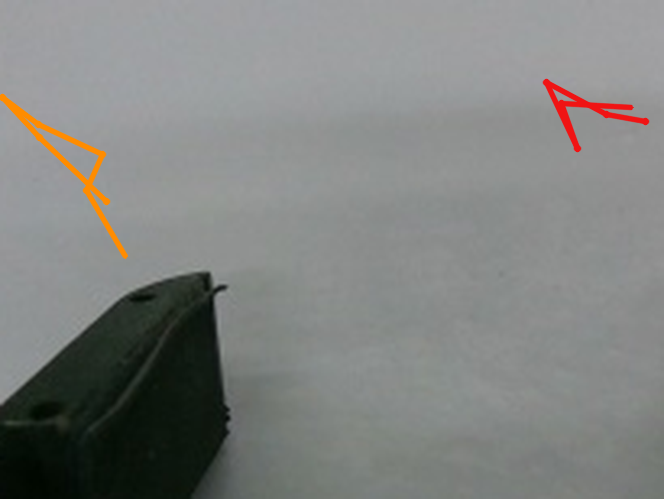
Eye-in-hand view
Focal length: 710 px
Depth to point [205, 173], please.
approximately 132 millimetres
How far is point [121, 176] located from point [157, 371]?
approximately 67 millimetres
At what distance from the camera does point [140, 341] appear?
approximately 76 millimetres
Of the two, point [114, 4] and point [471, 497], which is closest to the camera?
point [471, 497]
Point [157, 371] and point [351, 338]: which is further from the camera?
point [351, 338]
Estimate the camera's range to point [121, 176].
approximately 134 millimetres
